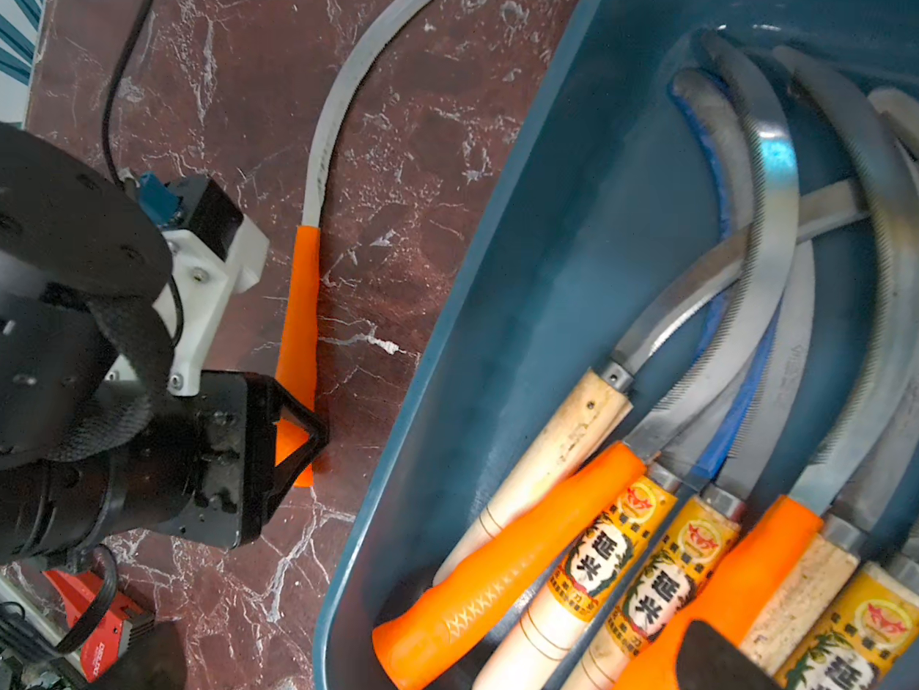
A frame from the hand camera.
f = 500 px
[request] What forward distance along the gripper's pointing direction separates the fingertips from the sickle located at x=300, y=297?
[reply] Still 217 millimeters.
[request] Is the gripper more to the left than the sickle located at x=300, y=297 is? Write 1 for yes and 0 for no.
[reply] 0
